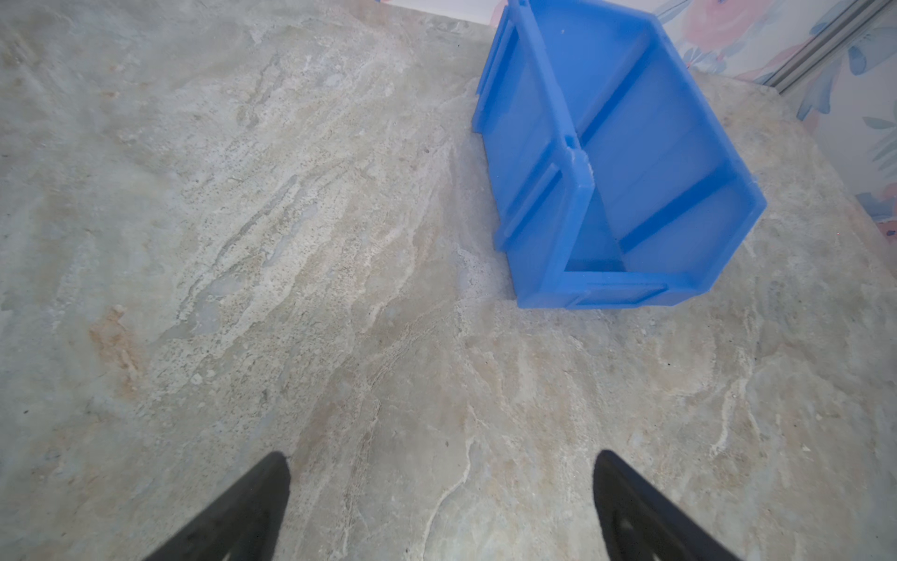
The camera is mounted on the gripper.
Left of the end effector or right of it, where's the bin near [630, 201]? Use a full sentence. To bring the tool in line with the bin near [630, 201], nudge it right.
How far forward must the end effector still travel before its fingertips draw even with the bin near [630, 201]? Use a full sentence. For the fingertips to be even with the bin near [630, 201], the arm must advance 0.241 metres.
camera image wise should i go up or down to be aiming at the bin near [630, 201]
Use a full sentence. To line up on the bin near [630, 201], the camera view shows the gripper should go up.
